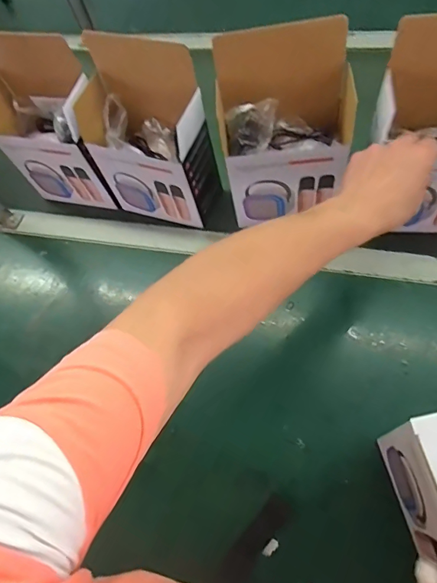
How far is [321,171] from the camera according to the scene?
1.630 feet

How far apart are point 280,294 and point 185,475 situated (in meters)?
0.227

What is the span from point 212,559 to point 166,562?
1.80 inches

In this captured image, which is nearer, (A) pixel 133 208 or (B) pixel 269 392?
(B) pixel 269 392

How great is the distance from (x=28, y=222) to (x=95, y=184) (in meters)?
0.151

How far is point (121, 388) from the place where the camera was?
0.768 feet

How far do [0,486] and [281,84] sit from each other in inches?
18.32

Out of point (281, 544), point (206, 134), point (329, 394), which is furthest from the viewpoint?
point (206, 134)

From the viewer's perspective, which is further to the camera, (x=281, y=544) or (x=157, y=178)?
(x=157, y=178)

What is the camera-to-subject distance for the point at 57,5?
1.098 meters

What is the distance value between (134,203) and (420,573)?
537 mm

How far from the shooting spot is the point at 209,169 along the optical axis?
55.3 cm

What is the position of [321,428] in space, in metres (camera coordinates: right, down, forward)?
(0.116, 0.154, 0.456)

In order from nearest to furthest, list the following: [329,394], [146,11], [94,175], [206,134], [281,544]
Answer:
[281,544], [329,394], [206,134], [94,175], [146,11]

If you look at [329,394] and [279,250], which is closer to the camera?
[279,250]

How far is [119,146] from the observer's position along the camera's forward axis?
52.9 centimetres

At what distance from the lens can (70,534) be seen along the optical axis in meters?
0.197

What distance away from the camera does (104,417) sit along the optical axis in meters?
0.225

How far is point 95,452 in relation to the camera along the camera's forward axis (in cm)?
21.7

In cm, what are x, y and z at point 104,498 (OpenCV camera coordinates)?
(-6.3, 11.4, 22.4)

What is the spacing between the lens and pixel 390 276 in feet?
1.699

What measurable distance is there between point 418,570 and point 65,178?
0.614m

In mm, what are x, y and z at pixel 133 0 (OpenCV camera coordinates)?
(-221, -755, 1052)
